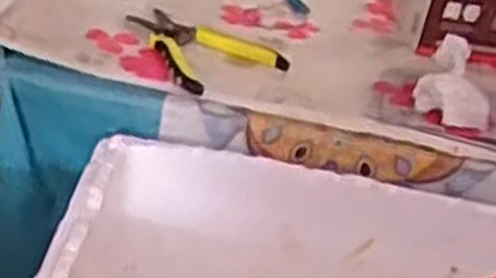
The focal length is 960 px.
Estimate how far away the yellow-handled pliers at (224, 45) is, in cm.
92.7
